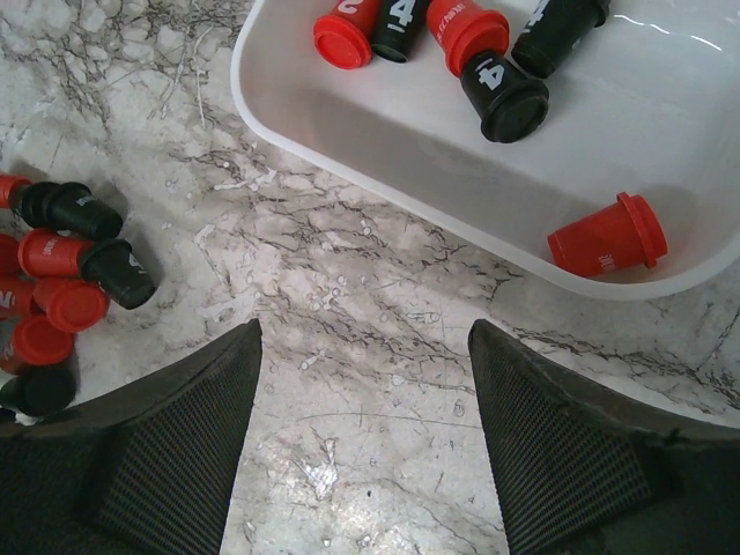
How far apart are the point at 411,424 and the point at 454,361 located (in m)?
0.042

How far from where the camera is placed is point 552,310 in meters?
0.232

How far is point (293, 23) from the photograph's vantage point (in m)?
0.253

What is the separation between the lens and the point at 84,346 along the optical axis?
12.66 inches

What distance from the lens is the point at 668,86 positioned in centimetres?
22.4

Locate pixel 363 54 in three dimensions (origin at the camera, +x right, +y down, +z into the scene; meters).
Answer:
(-0.005, -0.130, 0.262)

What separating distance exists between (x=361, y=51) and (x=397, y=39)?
0.072 feet

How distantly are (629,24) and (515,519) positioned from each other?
9.70 inches

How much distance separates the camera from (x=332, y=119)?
280mm

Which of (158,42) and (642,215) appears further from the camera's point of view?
(158,42)

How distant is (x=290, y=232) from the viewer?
28.3 centimetres

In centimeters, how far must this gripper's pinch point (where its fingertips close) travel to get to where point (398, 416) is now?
11.6

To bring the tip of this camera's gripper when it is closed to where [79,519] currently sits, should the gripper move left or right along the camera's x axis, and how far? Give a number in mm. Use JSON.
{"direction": "left", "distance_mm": 33}

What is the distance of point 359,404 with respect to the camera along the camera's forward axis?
0.256m

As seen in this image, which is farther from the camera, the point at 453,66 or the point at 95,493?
the point at 453,66

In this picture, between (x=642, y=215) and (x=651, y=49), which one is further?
(x=651, y=49)

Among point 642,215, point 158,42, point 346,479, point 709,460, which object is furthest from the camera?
point 158,42

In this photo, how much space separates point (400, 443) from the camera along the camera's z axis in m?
0.246

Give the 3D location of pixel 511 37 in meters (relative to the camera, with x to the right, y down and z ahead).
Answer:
(0.078, -0.136, 0.252)

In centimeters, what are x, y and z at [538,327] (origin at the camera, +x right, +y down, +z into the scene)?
(8.5, 2.5, 23.3)

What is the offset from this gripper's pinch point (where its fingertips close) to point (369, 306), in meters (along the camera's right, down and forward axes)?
(0.004, -0.002, 0.113)

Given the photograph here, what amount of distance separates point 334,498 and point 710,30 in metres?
0.305

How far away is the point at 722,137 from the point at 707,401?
4.93 inches

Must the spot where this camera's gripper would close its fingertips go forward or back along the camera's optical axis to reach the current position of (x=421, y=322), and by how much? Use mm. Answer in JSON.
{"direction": "forward", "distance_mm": 102}

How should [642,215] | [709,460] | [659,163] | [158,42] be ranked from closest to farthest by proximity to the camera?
1. [709,460]
2. [642,215]
3. [659,163]
4. [158,42]

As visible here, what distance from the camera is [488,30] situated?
226 mm

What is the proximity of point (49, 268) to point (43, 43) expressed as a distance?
0.695ft
